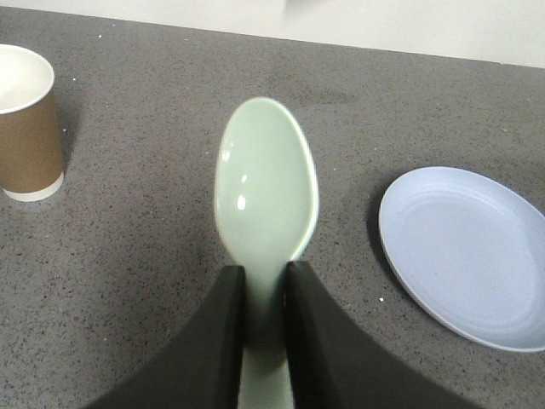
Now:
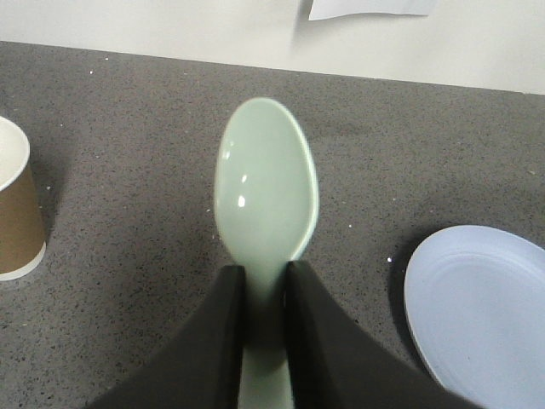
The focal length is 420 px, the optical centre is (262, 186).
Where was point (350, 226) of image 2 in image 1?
[335, 169]
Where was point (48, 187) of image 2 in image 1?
[63, 130]
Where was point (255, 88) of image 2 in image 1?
[251, 53]
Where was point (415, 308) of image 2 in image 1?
[388, 231]
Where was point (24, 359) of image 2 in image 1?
[47, 262]
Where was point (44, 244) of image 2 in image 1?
[62, 173]
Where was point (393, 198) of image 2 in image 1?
[375, 148]
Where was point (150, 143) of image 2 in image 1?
[154, 96]
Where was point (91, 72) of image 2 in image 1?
[100, 36]
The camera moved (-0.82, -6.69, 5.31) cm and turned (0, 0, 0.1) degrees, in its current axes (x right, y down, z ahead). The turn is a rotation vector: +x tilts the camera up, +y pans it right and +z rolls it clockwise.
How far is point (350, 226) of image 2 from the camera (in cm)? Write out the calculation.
Same point in image 1: (335, 169)
Lens distortion: small
With the camera's turn undone = (335, 169) rotated by (0, 0, -0.1) degrees = (335, 169)
Parallax in y = 169 - 226 = -57 px
Pixels from centre = 169 - 186 = -17 px
Depth = (focal length * move down - pixels from centre * move ahead) / parallax = (420 * (-6.69) - (-17) * 5.31) / (-57) = (-2809.8 - (-90.27)) / (-57) = -2719.53 / (-57) = 47.7 cm
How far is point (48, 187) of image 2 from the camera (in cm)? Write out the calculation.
Same point in image 1: (63, 130)
Lens distortion: small
With the camera's turn undone = (63, 130) rotated by (0, 0, -0.1) degrees = (63, 130)
Parallax in y = 130 - 187 = -57 px
Pixels from centre = 130 - 186 = -56 px
Depth = (focal length * move down - pixels from centre * move ahead) / parallax = (420 * (-6.69) - (-56) * 5.31) / (-57) = (-2809.8 - (-297.36)) / (-57) = -2512.44 / (-57) = 44.1 cm
